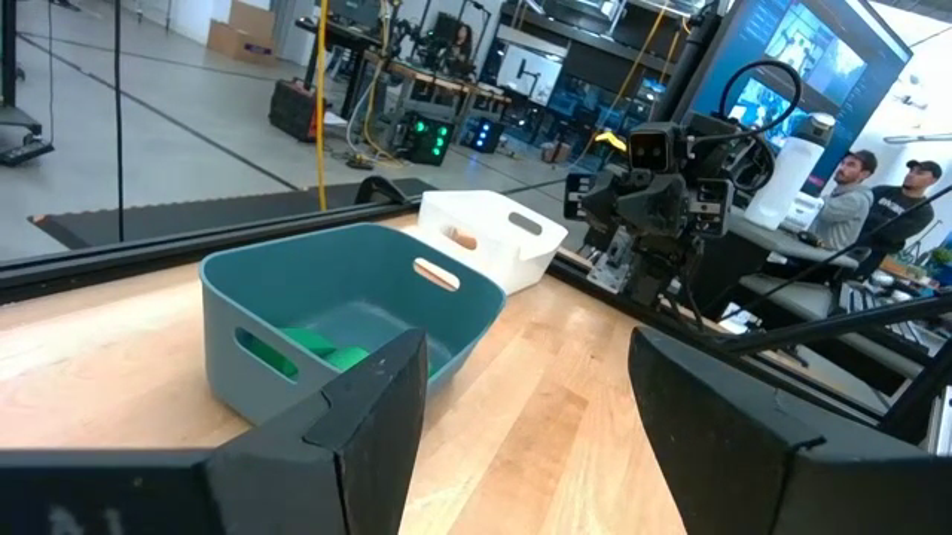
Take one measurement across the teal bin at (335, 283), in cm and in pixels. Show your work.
True span ≈ 21.1 cm
Edges: (205, 341), (503, 291)
Span in pixels = √((503 − 205)² + (341 − 291)²) = 302 px
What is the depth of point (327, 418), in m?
0.065
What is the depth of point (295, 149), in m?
3.527
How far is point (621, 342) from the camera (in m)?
0.599
